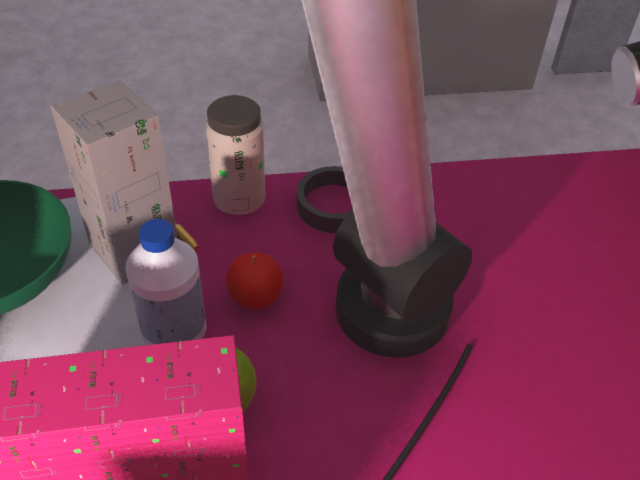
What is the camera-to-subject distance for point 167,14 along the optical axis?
8.801 feet

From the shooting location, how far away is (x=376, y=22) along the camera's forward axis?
44.0cm

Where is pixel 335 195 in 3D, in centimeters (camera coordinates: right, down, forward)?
(1.9, -5.5, 91.1)

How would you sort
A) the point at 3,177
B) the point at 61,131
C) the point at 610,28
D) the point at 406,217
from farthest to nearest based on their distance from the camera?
the point at 610,28 > the point at 3,177 > the point at 61,131 > the point at 406,217

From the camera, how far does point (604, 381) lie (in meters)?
0.74

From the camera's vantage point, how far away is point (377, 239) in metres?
0.64

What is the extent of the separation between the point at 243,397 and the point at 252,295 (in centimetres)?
12.4

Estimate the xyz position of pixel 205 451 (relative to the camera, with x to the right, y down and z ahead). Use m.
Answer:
(-0.084, 0.156, 0.542)

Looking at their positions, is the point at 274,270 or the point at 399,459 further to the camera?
the point at 274,270

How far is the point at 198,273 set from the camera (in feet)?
2.29

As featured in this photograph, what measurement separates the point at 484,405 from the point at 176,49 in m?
2.09

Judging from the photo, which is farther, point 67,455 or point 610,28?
point 610,28

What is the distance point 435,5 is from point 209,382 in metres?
1.86

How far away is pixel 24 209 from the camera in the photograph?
83.4cm

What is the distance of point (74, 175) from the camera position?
746 millimetres

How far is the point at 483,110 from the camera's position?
7.683 feet

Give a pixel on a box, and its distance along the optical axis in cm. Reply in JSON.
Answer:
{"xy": [114, 169], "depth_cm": 69.5}

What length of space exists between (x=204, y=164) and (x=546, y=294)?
4.780 ft
